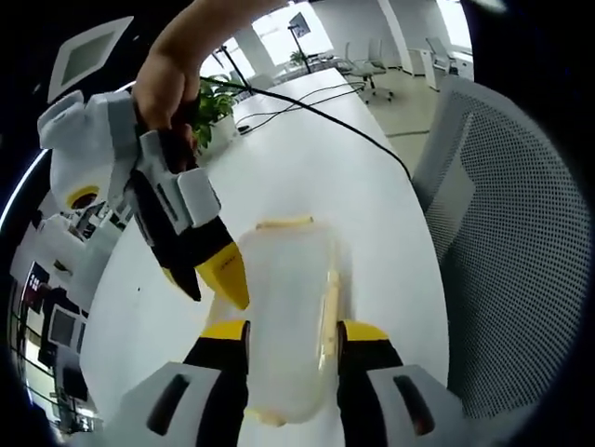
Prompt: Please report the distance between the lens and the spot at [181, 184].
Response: 9 centimetres

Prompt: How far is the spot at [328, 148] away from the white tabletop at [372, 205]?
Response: 19 centimetres

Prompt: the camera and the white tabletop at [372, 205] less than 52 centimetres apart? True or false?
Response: true

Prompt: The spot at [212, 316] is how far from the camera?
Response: 24 centimetres

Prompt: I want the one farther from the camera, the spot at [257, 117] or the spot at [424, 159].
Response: the spot at [257, 117]

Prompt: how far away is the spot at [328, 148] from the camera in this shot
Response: 38 centimetres

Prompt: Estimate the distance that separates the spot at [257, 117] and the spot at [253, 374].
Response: 93 centimetres

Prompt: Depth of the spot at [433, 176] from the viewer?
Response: 21 centimetres

